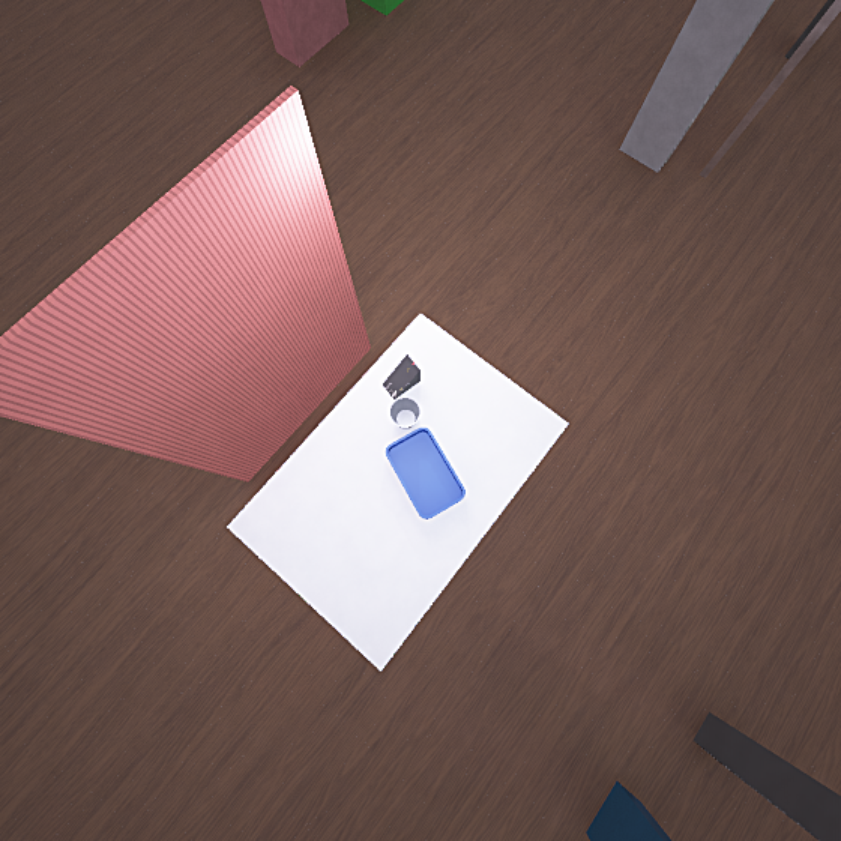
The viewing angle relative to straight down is 14 degrees.
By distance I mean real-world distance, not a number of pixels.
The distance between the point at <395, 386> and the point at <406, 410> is 7.6 cm.
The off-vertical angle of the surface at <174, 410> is 0 degrees.
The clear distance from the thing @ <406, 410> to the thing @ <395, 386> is 3.6 cm.
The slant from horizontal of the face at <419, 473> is 0 degrees.
